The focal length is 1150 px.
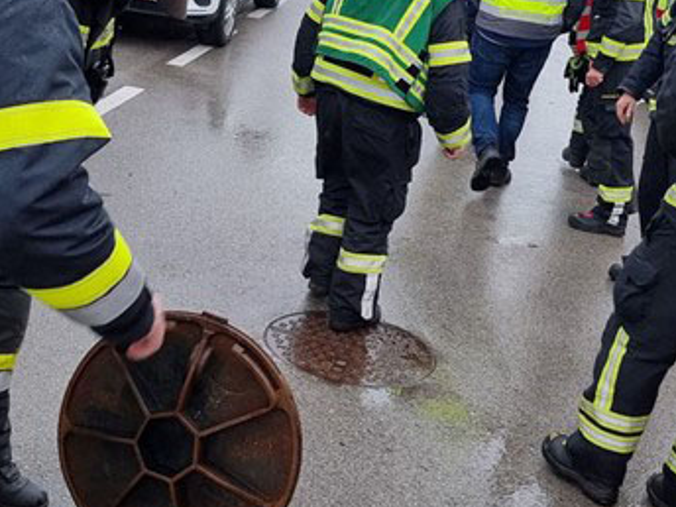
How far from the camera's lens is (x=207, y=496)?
2.87 metres

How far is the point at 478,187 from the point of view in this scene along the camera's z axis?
24.0 ft

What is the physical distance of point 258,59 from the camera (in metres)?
10.6

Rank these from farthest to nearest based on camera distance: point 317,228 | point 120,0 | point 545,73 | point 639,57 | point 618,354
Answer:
point 545,73 → point 639,57 → point 317,228 → point 618,354 → point 120,0

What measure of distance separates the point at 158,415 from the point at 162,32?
8.71 metres

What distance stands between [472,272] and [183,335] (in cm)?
350

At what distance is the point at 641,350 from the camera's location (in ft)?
12.1

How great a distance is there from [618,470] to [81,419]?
187 centimetres

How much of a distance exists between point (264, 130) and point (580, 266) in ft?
9.11

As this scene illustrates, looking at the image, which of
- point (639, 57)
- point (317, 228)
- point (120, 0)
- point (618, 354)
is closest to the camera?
point (120, 0)

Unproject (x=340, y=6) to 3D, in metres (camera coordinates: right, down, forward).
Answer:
(0.01, -1.01, 4.70)

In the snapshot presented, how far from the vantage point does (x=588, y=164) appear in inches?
291

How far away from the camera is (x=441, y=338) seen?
513 cm

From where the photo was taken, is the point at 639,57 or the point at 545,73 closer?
the point at 639,57

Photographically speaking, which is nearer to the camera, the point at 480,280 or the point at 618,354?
the point at 618,354

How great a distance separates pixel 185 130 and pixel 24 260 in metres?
6.15

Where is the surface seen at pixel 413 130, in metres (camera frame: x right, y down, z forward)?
(0.32, -0.52, 4.87)

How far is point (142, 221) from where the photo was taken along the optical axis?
19.8 ft

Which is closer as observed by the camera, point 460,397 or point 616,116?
point 460,397

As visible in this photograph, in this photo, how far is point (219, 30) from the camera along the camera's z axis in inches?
427

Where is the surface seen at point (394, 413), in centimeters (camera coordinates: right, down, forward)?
(21, 61, 435)

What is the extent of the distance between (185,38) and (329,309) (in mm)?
6522

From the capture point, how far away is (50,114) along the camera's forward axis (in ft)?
5.77
